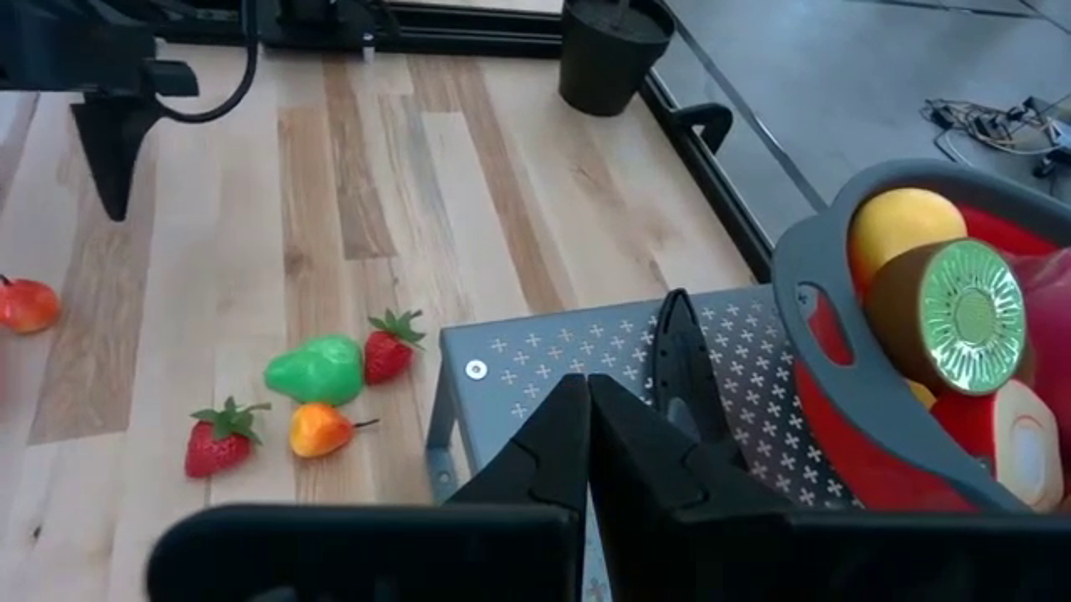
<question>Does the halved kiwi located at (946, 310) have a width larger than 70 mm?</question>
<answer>Nope.</answer>
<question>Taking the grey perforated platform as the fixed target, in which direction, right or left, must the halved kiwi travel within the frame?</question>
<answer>Left.</answer>
